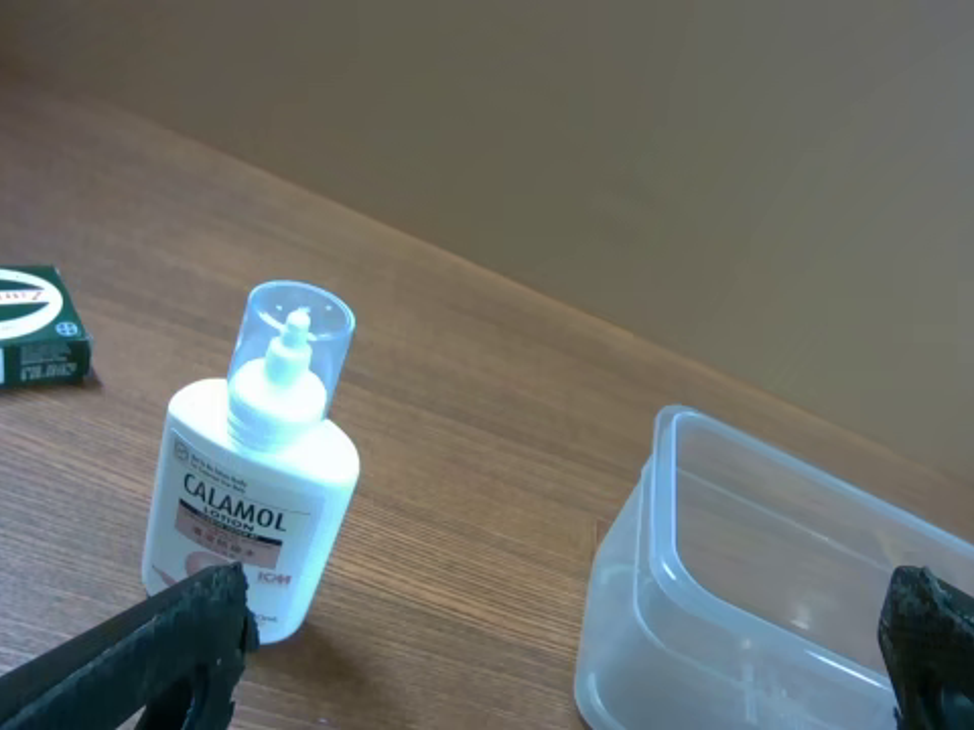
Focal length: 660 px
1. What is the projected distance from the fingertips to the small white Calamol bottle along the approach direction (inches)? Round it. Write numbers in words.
four inches
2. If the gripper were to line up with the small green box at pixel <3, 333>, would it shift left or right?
left
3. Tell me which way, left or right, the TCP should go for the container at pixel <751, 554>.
right
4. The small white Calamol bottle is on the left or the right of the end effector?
left
